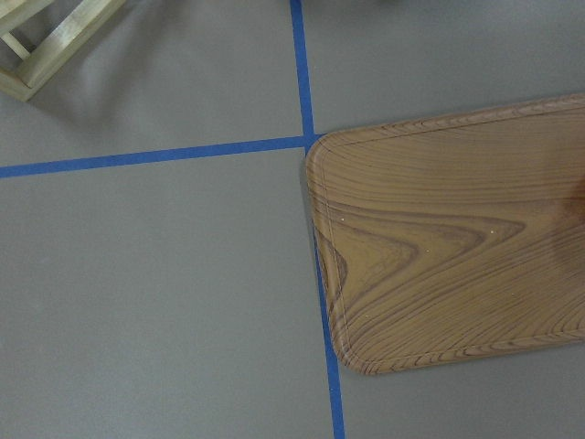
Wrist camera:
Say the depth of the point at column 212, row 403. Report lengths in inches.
15.2
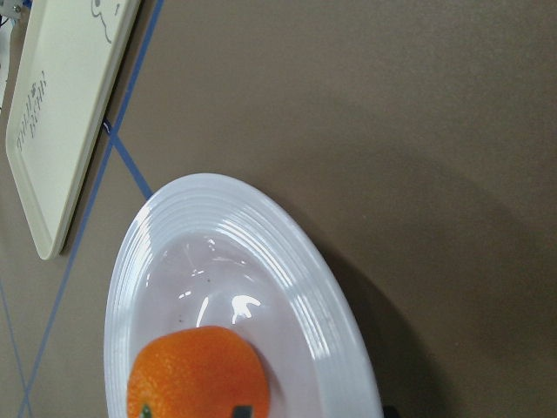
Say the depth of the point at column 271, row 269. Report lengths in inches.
6.6
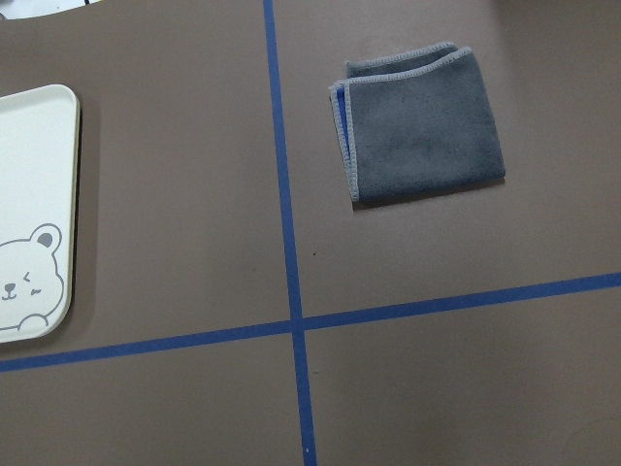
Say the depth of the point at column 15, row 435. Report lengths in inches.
15.1
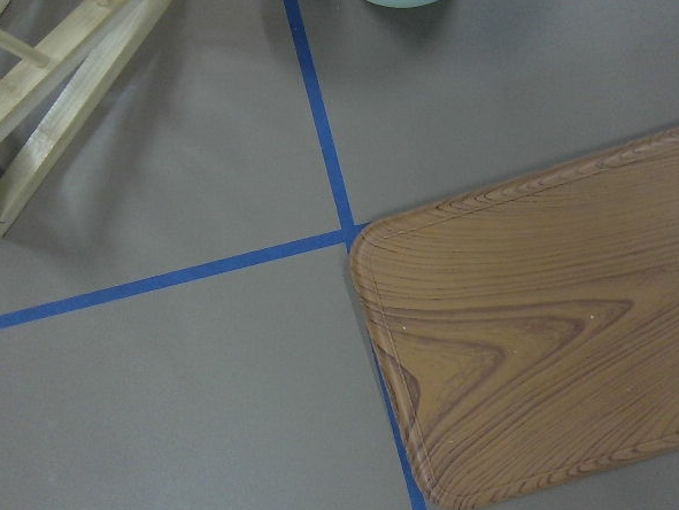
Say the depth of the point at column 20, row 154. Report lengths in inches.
15.3
